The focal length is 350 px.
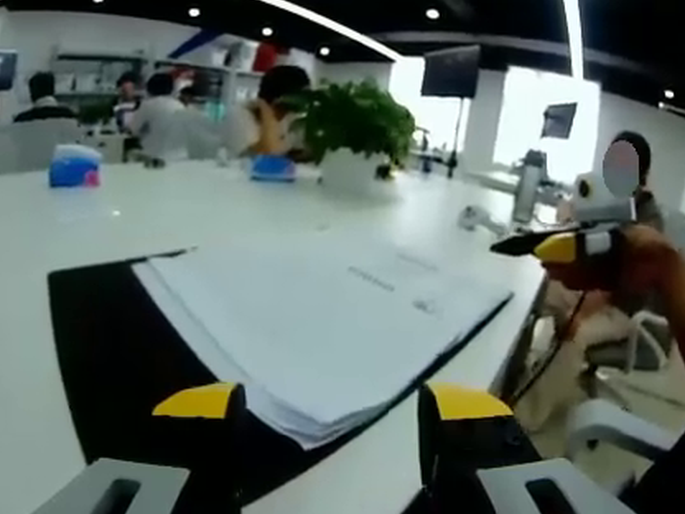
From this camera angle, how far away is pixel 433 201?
1.065 metres

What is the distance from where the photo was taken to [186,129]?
7.123 ft

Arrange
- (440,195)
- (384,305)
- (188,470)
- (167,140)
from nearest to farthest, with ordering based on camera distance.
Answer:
(188,470)
(384,305)
(440,195)
(167,140)

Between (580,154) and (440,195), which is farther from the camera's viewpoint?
(580,154)

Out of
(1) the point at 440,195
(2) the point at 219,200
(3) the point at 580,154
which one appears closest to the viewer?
(2) the point at 219,200

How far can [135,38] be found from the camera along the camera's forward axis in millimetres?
3774

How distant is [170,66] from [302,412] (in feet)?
18.681

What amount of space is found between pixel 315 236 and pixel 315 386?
0.315m

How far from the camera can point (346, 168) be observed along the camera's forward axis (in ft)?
2.932

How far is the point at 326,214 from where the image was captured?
0.696 meters

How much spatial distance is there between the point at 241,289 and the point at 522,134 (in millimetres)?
5497

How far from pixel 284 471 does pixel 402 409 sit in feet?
0.314

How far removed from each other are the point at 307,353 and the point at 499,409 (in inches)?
7.58

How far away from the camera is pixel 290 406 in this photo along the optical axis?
0.203 m

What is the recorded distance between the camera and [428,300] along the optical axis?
36.7cm

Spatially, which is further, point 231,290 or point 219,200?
point 219,200

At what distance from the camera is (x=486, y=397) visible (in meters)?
0.090

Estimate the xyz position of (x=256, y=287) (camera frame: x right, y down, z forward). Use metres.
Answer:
(-0.087, 0.031, 0.344)

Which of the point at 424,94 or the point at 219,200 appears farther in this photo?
the point at 424,94

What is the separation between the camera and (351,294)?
359 mm

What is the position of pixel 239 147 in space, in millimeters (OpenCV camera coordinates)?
(-448, -477, 1424)

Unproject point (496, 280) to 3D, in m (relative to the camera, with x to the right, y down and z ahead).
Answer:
(0.232, 0.037, 0.489)

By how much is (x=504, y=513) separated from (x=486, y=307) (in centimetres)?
35.3
